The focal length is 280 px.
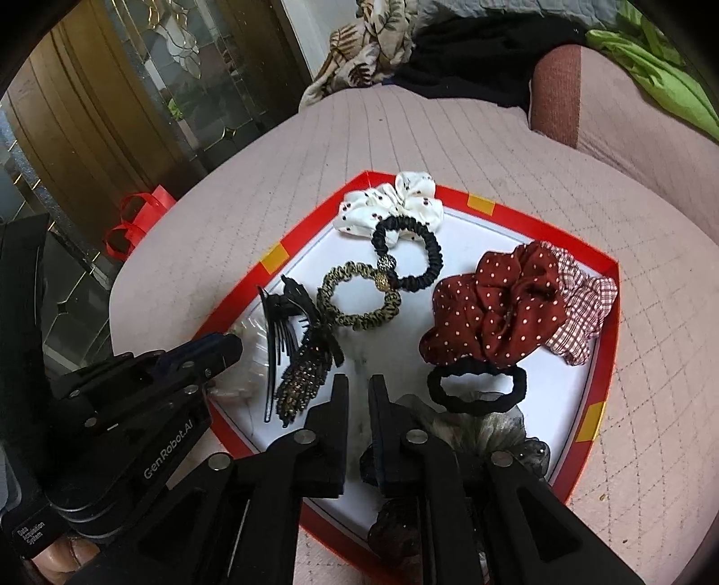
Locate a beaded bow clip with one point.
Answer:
[310, 374]

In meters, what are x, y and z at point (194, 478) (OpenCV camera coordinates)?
(-0.043, 0.045, 0.055)

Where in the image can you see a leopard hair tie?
[360,297]

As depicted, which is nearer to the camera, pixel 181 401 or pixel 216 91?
pixel 181 401

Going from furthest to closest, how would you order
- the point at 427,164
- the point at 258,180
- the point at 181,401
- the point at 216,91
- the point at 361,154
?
the point at 216,91 → the point at 258,180 → the point at 361,154 → the point at 427,164 → the point at 181,401

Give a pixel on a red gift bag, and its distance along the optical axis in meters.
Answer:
(135, 221), 0.624 meters

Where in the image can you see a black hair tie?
[427, 257]

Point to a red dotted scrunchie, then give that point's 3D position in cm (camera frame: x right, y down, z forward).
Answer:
(494, 306), at (8.0, -0.2, 14.2)

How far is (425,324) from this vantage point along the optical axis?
0.596 feet

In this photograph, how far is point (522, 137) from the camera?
31.6cm

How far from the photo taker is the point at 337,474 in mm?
68

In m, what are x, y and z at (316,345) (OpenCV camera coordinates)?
(-0.023, 0.021, 0.163)

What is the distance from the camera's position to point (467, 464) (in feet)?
0.219

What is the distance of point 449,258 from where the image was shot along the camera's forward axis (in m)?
0.208

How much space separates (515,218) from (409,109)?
14.38 inches

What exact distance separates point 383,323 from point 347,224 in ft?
0.285

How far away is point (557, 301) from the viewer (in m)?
0.101

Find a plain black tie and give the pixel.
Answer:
(477,387)

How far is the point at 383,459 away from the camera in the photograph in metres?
0.072

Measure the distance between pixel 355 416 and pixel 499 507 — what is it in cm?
11.9

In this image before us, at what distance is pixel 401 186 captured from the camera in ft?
0.742

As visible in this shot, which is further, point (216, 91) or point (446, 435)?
point (216, 91)

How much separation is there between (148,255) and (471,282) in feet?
1.634
